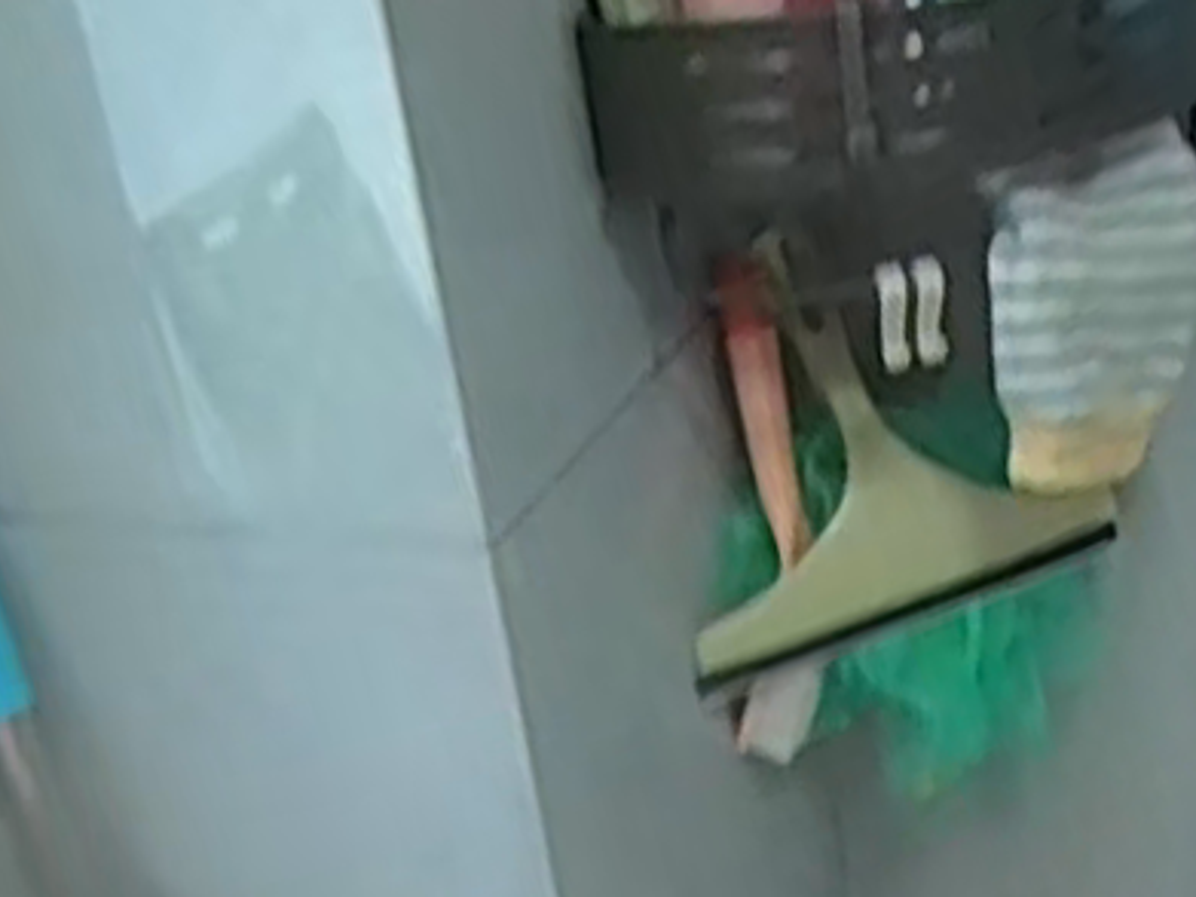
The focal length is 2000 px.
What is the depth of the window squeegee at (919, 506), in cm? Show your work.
Endpoints: (697, 686), (1116, 498)
Physical span ≈ 20.9 cm
Span in pixels = √((1116 - 697)² + (686 - 498)²) = 459 px
Depth = focal length · physical span / span in pixels = 2000 · 20.9 / 459 = 91.1 cm
